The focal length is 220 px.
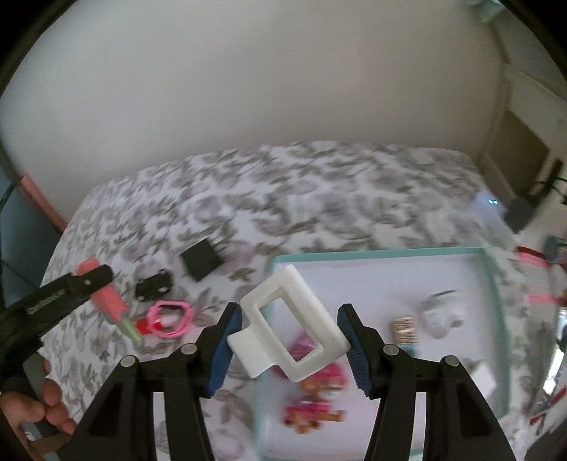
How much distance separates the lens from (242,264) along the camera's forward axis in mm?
290

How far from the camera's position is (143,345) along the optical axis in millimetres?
242

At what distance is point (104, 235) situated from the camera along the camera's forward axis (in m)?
0.399

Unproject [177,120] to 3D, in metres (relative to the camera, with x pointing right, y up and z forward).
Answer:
(-0.278, 0.328, 0.431)

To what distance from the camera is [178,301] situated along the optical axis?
25.1 cm

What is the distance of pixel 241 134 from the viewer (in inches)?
17.98

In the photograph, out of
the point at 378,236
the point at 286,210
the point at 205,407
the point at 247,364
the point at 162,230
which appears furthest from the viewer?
the point at 162,230

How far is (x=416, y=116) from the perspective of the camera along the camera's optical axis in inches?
13.96

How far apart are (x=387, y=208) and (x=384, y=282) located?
11.8 centimetres

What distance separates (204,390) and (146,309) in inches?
11.30

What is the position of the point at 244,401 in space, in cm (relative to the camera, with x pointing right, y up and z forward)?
(-4.7, -16.7, 19.5)

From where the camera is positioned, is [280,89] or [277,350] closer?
[277,350]

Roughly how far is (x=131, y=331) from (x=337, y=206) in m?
0.300

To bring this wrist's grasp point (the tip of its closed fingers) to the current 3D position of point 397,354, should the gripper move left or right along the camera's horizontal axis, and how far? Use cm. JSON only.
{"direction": "right", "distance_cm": 4.1}

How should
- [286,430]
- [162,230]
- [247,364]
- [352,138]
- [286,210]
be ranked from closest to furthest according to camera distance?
[247,364], [286,430], [286,210], [162,230], [352,138]

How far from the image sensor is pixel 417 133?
0.386m

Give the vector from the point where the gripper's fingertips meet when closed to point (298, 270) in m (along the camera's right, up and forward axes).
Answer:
(0.013, 0.011, 0.138)

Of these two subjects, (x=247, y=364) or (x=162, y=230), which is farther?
(x=162, y=230)

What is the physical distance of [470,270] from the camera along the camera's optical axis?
22.1 centimetres

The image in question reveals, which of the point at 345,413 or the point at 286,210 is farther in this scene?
the point at 286,210

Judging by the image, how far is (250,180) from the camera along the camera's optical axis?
383 millimetres

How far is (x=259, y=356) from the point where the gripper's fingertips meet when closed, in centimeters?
3.9

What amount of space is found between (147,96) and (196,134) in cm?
18.4

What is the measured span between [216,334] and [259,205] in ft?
0.889

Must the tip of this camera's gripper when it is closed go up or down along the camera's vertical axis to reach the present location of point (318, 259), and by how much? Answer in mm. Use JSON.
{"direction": "up", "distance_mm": 25}

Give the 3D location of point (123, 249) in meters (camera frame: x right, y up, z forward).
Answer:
(-0.322, 0.000, 0.342)

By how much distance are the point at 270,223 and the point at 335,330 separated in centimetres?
24.4
